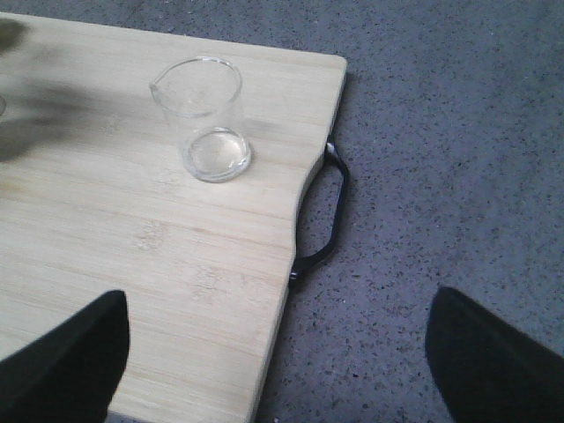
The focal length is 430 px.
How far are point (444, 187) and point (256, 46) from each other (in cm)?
18.4

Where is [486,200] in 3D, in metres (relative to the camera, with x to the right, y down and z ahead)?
(0.128, -0.001, 0.275)

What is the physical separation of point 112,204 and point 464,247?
212mm

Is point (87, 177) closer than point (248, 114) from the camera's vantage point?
Yes

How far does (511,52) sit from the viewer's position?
359mm

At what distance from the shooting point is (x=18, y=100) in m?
0.316

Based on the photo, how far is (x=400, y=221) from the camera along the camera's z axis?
0.879 feet

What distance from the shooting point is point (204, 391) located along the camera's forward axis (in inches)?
7.82

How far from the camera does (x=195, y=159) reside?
0.257 metres

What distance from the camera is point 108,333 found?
9.0cm

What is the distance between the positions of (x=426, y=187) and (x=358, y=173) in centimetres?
4.5

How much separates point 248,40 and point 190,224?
0.669ft

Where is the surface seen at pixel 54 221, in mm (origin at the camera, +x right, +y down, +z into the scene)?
(-135, 11, 255)

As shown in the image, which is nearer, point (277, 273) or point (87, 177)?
point (277, 273)

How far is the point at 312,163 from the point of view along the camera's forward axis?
0.274 meters

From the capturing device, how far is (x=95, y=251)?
242 millimetres

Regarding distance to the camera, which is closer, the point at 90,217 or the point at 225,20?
the point at 90,217

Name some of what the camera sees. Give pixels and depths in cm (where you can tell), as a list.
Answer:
- black handle [341,202]: 26.8 cm
- grey stone counter [441,132]: 31.0 cm
- beaker [204,119]
